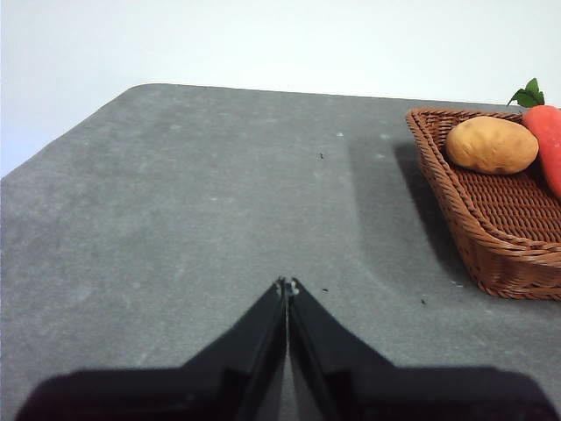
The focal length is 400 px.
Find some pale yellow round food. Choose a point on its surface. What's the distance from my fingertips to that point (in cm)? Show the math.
Where the fingertips would meet: pixel (286, 291), depth ≈ 13.3 cm
Pale yellow round food: pixel (487, 145), depth ≈ 42.4 cm
Forward = object depth - fingertip depth = 42.4 - 13.3 = 29.1 cm
Right of the fingertips ≈ 21.3 cm
Down from the fingertips ≈ -9.7 cm
Distance = sqrt(forward^2 + right^2 + down^2) = sqrt(29.1^2 + 21.3^2 + (-9.7)^2) = 37.3 cm
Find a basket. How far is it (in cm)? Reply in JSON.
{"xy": [503, 218], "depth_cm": 37.7}
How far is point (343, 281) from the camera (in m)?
0.309
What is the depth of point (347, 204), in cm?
40.4
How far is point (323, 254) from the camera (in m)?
0.335
